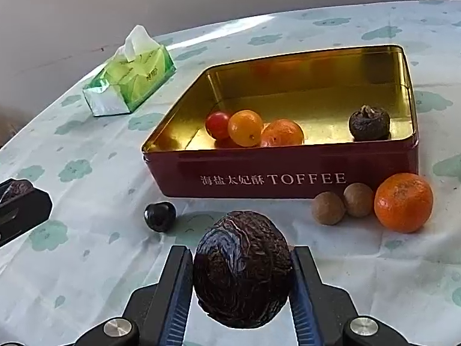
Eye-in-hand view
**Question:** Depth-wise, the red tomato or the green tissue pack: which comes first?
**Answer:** red tomato

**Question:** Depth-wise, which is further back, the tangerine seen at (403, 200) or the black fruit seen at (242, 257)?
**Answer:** tangerine

